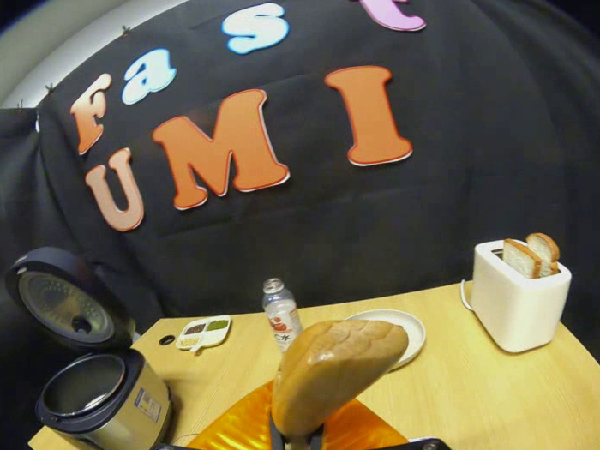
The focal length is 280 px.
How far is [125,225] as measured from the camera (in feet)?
2.789

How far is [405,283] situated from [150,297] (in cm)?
94.2

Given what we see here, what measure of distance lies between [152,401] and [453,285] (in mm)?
775

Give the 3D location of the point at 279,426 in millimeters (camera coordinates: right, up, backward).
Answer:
(-7, -84, -76)

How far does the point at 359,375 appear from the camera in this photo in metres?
0.067

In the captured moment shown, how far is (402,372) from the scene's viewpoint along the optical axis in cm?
40.3

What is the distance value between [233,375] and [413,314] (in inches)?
17.60

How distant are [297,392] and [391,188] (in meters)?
0.672

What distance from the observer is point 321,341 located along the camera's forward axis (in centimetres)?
7.4

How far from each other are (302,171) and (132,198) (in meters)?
0.583

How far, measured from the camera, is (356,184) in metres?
0.692

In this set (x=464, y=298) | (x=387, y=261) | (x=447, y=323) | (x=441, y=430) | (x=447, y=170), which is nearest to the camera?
(x=441, y=430)

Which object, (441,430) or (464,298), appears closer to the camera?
(441,430)

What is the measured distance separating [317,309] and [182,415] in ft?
1.577

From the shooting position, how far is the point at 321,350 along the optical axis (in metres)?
0.071

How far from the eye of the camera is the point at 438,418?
0.268m

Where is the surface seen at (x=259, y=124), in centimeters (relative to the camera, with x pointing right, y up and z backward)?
(-10.6, 30.7, -68.9)

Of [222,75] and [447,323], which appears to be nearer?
[447,323]

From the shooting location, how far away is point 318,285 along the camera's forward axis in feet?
2.572

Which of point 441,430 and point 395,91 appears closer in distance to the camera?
point 441,430

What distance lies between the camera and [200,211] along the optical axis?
2.579 feet

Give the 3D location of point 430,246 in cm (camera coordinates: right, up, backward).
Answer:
(35.8, -5.8, -69.2)

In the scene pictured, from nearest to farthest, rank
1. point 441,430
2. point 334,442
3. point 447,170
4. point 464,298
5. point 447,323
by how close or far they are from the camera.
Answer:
point 334,442, point 441,430, point 447,323, point 464,298, point 447,170
